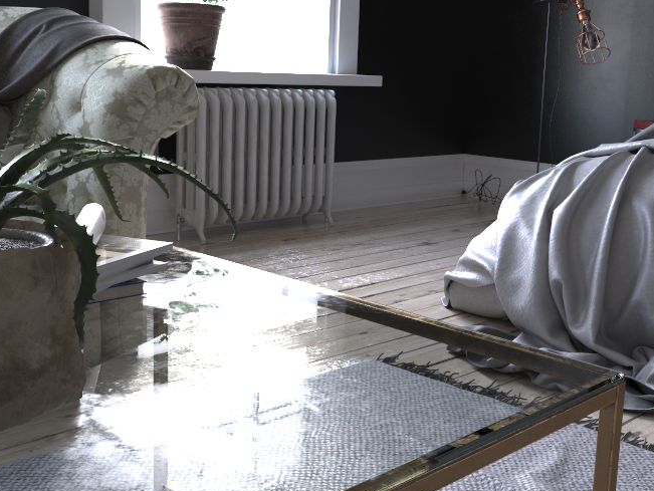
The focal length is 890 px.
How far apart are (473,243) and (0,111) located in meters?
1.82

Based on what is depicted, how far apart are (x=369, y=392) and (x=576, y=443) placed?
142 centimetres

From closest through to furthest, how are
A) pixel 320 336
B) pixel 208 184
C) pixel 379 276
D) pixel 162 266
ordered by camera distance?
pixel 320 336 → pixel 162 266 → pixel 379 276 → pixel 208 184

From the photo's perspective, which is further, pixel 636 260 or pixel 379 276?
pixel 379 276

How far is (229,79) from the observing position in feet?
15.9

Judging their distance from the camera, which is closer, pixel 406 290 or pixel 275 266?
pixel 406 290

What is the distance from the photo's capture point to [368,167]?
614 cm

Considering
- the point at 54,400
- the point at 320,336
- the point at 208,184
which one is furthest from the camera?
the point at 208,184

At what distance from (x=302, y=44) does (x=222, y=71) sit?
1198mm

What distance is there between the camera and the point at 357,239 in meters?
5.02

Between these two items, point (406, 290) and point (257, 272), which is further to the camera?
point (406, 290)

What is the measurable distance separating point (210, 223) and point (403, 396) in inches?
152

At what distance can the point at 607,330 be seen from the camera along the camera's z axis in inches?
118

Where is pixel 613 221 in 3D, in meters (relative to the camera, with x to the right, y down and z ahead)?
(0.98, -0.08, 3.01)

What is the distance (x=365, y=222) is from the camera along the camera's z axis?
18.4 ft

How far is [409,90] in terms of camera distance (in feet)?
20.8

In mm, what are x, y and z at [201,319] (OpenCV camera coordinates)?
(-192, 113, 1374)

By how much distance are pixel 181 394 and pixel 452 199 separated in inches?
228

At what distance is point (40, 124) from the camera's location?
3.15 meters

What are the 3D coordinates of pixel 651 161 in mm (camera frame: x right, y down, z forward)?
(1203, -312, 3255)

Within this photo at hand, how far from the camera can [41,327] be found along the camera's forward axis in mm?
955

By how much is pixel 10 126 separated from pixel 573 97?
4147 millimetres

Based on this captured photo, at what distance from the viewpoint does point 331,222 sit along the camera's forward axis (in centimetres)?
543
